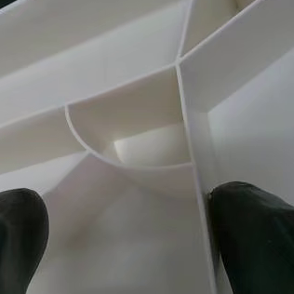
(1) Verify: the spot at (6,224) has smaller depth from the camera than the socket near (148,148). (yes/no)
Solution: Yes.
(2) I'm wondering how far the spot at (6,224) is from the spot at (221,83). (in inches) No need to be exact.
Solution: 3 in.
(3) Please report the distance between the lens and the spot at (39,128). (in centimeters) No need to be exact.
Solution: 13 cm.
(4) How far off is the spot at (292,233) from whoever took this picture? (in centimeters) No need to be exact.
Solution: 7 cm.
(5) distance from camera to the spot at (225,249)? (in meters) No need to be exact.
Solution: 0.09 m.
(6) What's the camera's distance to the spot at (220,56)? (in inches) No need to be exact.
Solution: 5 in.
